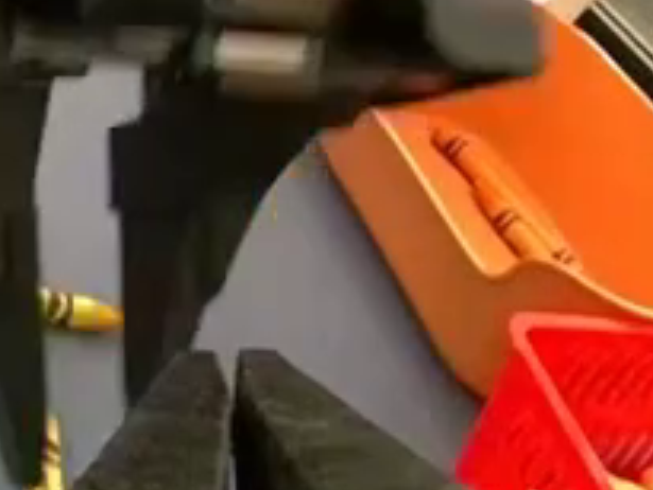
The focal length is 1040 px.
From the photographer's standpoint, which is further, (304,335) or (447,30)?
(304,335)

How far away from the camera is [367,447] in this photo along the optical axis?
0.083 meters

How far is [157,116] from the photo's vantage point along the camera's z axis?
197 millimetres

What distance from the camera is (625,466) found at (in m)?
0.309

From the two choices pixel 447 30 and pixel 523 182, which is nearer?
pixel 447 30

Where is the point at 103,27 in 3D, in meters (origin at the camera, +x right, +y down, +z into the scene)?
(-0.036, -0.035, 0.164)

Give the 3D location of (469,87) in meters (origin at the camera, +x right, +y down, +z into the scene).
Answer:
(0.025, -0.029, 0.198)

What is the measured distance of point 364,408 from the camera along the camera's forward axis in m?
0.295

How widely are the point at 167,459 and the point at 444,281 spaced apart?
0.237 m

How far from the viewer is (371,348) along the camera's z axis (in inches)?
12.42

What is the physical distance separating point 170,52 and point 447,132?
0.248m

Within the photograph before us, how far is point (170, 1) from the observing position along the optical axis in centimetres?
16.7

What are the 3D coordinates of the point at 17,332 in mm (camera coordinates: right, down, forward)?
(-52, 15, 169)

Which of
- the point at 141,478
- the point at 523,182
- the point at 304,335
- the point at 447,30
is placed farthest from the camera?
the point at 523,182

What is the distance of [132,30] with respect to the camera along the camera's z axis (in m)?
0.169

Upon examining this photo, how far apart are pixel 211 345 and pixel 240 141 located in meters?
0.108

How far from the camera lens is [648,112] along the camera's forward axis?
379 millimetres

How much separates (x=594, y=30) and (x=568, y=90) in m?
0.173

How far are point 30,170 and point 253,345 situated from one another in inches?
5.31

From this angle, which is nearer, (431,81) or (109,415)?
(431,81)

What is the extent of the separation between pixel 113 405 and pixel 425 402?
0.098 metres

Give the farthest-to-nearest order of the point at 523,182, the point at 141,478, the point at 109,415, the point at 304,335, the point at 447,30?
the point at 523,182 > the point at 304,335 > the point at 109,415 > the point at 447,30 > the point at 141,478

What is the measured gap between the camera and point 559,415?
238mm
